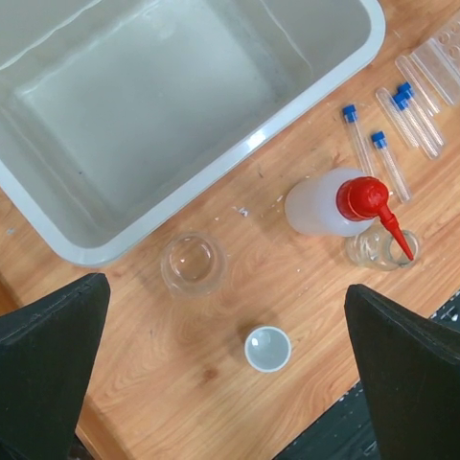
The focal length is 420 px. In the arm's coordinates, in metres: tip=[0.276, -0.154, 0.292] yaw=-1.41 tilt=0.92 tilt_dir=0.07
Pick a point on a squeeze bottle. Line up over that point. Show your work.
Squeeze bottle: at (336, 201)
Going straight down, the gripper lands at: (195, 262)
Offset right in the picture ≈ 0.106 m
Offset up in the picture ≈ 0.053 m
Picture right, in the arm's axes = (cos(yaw), sin(yaw)) = (cos(-1.41), sin(-1.41)) = (0.160, -0.987)
Picture up, in the arm's axes = (-sin(yaw), cos(yaw)) = (0.987, 0.160)
Move = offset right × picture right + offset up × picture up = 0.106 × (0.160, -0.987) + 0.053 × (0.987, 0.160) = (0.069, -0.096) m
New position = tip + move = (0.276, -0.154) + (0.069, -0.096) = (0.345, -0.250) m
Distance to move = √(0.069² + (-0.096)²) = 0.118 m
Lined up before the move (within 0.02 m)? 0.118 ≥ 0.02, so no
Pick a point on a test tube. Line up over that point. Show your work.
Test tube: at (379, 138)
Going straight down, the gripper lands at: (195, 262)
Offset right in the picture ≈ 0.192 m
Offset up in the picture ≈ 0.136 m
Picture right, in the arm's axes = (cos(yaw), sin(yaw)) = (cos(-1.41), sin(-1.41)) = (0.160, -0.987)
Picture up, in the arm's axes = (-sin(yaw), cos(yaw)) = (0.987, 0.160)
Move = offset right × picture right + offset up × picture up = 0.192 × (0.160, -0.987) + 0.136 × (0.987, 0.160) = (0.165, -0.168) m
New position = tip + move = (0.276, -0.154) + (0.165, -0.168) = (0.441, -0.322) m
Distance to move = √(0.165² + (-0.168)²) = 0.235 m
Lined up before the move (within 0.02 m)? 0.235 ≥ 0.02, so no
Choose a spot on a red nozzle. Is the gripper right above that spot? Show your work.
Red nozzle: at (361, 198)
Going straight down, the gripper lands at: (195, 262)
Offset right in the picture ≈ 0.114 m
Offset up in the picture ≈ 0.052 m
Picture right, in the arm's axes = (cos(yaw), sin(yaw)) = (cos(-1.41), sin(-1.41)) = (0.160, -0.987)
Picture up, in the arm's axes = (-sin(yaw), cos(yaw)) = (0.987, 0.160)
Move = offset right × picture right + offset up × picture up = 0.114 × (0.160, -0.987) + 0.052 × (0.987, 0.160) = (0.070, -0.104) m
New position = tip + move = (0.276, -0.154) + (0.070, -0.104) = (0.346, -0.258) m
Distance to move = √(0.070² + (-0.104)²) = 0.125 m
Lined up (within 0.02 m)? 0.125 ≥ 0.02, so no
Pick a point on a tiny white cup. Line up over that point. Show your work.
Tiny white cup: at (268, 349)
Going straight down, the gripper lands at: (195, 262)
Offset right in the picture ≈ 0.073 m
Offset up in the picture ≈ -0.085 m
Picture right, in the arm's axes = (cos(yaw), sin(yaw)) = (cos(-1.41), sin(-1.41)) = (0.160, -0.987)
Picture up, in the arm's axes = (-sin(yaw), cos(yaw)) = (0.987, 0.160)
Move = offset right × picture right + offset up × picture up = 0.073 × (0.160, -0.987) + (-0.085) × (0.987, 0.160) = (-0.072, -0.086) m
New position = tip + move = (0.276, -0.154) + (-0.072, -0.086) = (0.204, -0.240) m
Distance to move = √((-0.072)² + (-0.086)²) = 0.112 m
Lined up before the move (within 0.02 m)? 0.112 ≥ 0.02, so no
